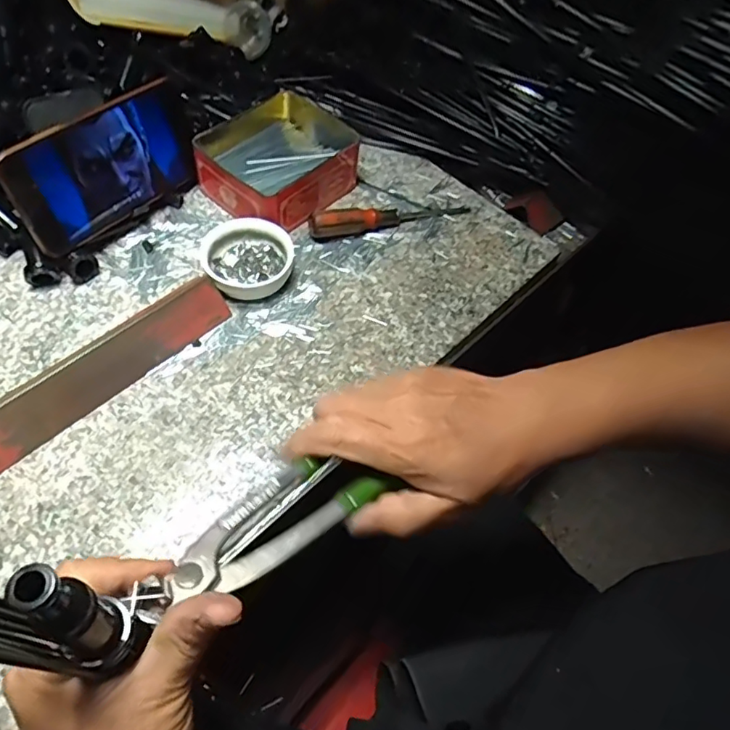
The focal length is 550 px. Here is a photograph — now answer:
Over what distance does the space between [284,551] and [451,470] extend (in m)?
0.090

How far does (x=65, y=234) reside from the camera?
41.8 centimetres

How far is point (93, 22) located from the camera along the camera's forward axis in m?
0.490

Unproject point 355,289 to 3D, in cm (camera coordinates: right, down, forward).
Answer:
(-0.9, -6.2, 46.5)

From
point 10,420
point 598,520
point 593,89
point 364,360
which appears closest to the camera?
point 10,420

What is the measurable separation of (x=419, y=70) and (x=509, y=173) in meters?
0.144

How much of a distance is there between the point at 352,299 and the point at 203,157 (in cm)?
17.5

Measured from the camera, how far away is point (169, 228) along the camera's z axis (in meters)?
0.482

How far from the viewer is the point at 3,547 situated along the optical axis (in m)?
0.318

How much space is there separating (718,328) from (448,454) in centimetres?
19.8

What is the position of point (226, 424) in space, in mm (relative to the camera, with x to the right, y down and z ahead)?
(-98, 43, 381)

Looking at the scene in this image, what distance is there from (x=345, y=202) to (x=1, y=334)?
1.017 ft

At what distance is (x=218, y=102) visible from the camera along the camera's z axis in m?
0.529

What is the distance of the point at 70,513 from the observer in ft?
1.095

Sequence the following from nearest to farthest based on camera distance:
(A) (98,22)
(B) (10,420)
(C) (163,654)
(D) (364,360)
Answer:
(C) (163,654) → (B) (10,420) → (D) (364,360) → (A) (98,22)

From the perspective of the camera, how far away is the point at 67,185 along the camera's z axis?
412mm

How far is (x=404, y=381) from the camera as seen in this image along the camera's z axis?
0.982 ft

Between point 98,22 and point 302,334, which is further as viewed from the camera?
point 98,22

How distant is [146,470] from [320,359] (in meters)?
0.149

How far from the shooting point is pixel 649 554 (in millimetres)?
1143

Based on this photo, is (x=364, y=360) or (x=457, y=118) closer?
(x=364, y=360)

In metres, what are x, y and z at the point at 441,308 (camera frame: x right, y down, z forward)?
(0.063, -0.046, 0.464)

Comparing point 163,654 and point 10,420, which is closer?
point 163,654
